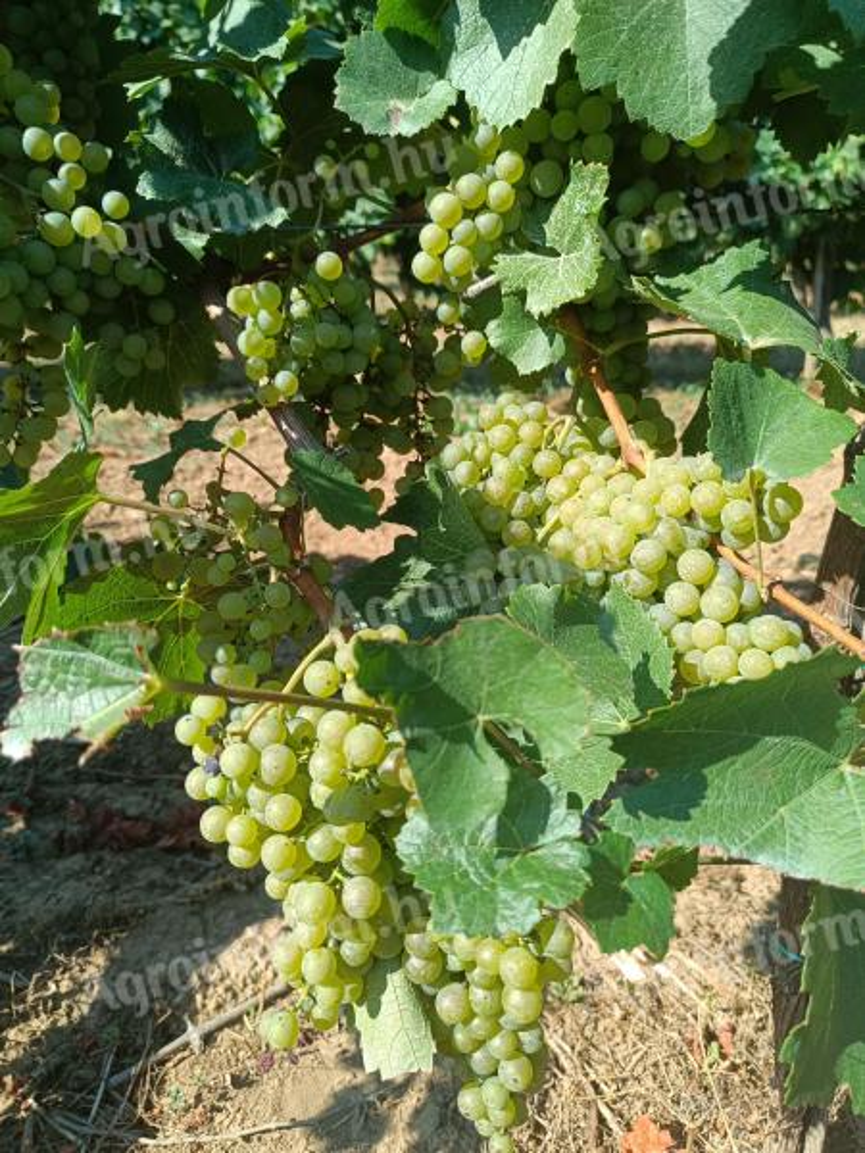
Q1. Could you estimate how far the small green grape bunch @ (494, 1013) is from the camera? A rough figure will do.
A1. I'd say 63 cm.

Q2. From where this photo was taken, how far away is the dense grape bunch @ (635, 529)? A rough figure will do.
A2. 66 cm from the camera.

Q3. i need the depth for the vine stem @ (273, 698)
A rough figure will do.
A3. Looks like 55 cm.

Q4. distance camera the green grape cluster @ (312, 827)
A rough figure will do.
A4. About 64 cm.

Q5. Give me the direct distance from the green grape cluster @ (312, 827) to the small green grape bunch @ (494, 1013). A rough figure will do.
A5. 10 cm

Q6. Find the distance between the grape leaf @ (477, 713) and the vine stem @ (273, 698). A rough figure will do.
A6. I'd say 7 cm.

